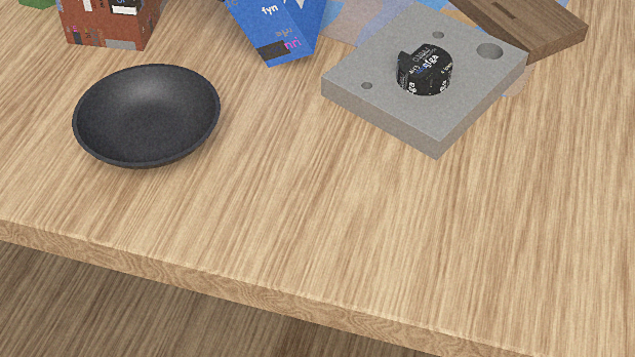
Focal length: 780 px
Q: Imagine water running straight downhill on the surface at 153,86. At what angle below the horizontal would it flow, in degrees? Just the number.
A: 45
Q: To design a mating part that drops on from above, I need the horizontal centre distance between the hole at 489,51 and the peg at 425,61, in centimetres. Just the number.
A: 5.8
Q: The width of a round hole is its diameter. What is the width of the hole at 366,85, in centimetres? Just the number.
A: 0.8
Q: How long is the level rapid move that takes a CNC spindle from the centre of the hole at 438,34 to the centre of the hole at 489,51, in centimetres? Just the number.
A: 4.0
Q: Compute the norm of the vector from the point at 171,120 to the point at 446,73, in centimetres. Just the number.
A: 19.0
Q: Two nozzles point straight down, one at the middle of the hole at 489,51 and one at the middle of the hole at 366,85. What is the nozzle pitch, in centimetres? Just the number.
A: 9.8
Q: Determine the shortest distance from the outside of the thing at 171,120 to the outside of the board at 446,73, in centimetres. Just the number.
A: 7.4
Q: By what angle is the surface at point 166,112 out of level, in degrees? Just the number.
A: 1
